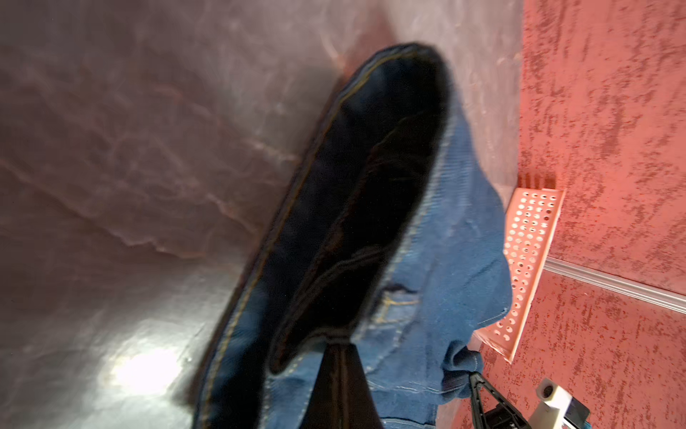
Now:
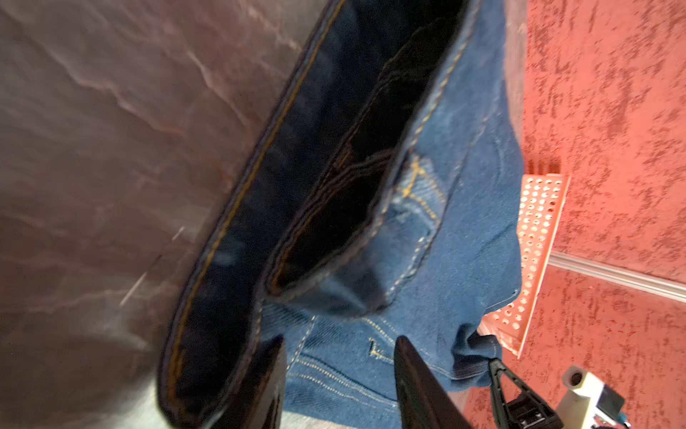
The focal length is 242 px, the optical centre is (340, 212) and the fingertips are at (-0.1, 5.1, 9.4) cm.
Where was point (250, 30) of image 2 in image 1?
[256, 160]
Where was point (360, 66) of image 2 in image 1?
[352, 156]
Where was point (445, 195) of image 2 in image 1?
[419, 293]
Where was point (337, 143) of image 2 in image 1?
[330, 227]
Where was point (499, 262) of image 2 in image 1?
[485, 292]
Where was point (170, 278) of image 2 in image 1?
[195, 362]
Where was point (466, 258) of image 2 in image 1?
[454, 289]
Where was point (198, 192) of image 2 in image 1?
[214, 293]
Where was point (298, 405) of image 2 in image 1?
out of view
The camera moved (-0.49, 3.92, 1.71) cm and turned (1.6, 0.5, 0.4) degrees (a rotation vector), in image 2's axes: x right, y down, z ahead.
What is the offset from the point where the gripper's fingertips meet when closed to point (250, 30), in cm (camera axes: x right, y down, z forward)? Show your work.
Same point in image 1: (256, 160)
Lens distortion: small
Without the rotation = (256, 160) rotated by (-1.6, -0.5, -0.4) degrees = (254, 167)
Disparity in y = 167 - 30 = 137 px
Pixels from centre = 167 - 212 = -45 px
Depth = (focal length * move down - pixels from centre * move ahead) / disparity = (242 * 3.92 - (-45) * 1.71) / 137 = (948.64 - (-76.95)) / 137 = 1025.59 / 137 = 7.5 cm
Right of the camera: about -2.8 cm
Down from the camera: about -5.3 cm
Offset = (right, down, depth) - fingertips = (-2.8, -5.3, 7.5) - (-0.1, 5.1, 9.4) = (-2.7, -10.4, -1.9) cm
Would the fingertips close on that exact spot? no
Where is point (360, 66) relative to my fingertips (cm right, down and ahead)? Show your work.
Same point in image 1: (352, 156)
Lens distortion: small
Without the rotation = (352, 156) rotated by (-1.6, -0.5, -0.4) degrees = (349, 163)
Disparity in y = 163 - 66 = 97 px
Pixels from centre = 163 - 212 = -49 px
Depth = (focal length * move down - pixels from centre * move ahead) / disparity = (242 * 3.92 - (-49) * 1.71) / 97 = (948.64 - (-83.79)) / 97 = 1032.43 / 97 = 10.6 cm
Right of the camera: about 0.9 cm
Down from the camera: about -6.0 cm
Offset = (right, down, depth) - fingertips = (0.9, -6.0, 10.6) - (-0.1, 5.1, 9.4) = (1.0, -11.1, 1.2) cm
Would the fingertips close on that exact spot? no
